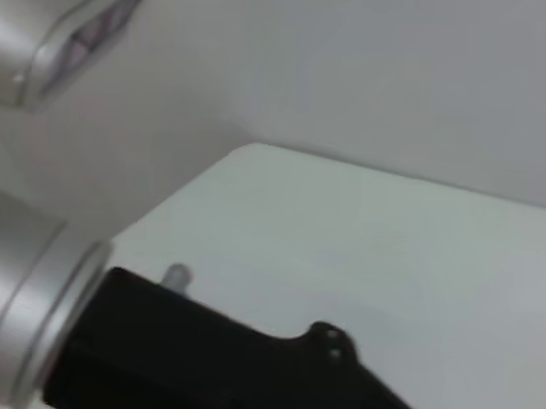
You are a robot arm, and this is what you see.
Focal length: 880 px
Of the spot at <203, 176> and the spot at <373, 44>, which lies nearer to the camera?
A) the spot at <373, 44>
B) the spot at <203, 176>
A) the spot at <373, 44>
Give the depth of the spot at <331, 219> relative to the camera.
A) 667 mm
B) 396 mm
A) 667 mm
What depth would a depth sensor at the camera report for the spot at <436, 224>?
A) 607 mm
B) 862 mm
A) 607 mm
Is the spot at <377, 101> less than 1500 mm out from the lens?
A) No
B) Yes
B) Yes
